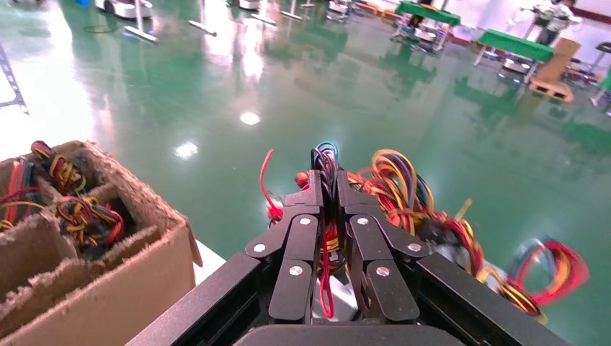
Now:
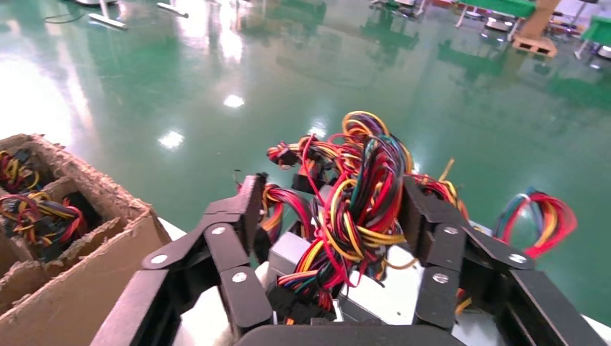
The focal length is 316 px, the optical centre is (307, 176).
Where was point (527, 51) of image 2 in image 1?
[543, 94]
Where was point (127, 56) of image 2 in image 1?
[155, 68]
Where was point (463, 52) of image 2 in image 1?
[479, 90]
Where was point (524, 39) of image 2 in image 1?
[540, 82]
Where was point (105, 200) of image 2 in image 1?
[145, 208]
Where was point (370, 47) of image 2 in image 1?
[388, 77]
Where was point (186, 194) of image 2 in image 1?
[200, 205]
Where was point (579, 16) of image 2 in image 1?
[597, 64]
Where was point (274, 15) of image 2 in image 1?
[297, 40]
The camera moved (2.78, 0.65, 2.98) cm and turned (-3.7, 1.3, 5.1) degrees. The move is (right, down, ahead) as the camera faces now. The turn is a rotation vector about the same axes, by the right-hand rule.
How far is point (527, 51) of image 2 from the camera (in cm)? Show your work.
In image 1: (543, 94)
Lens distortion: small
Corrected for the turn = (543, 94) rotated by (3.7, -1.3, -5.1) degrees = (528, 53)
Disparity in y = 53 - 51 = 2 px, too small to triangulate
Depth ≈ 326.7 cm
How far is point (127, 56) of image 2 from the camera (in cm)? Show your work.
In image 1: (155, 68)
Lens distortion: small
Corrected for the turn = (155, 68) rotated by (3.7, -1.3, -5.1) degrees = (132, 58)
Disparity in x = 132 - 127 = 5 px, too small to triangulate
Depth ≈ 226.1 cm
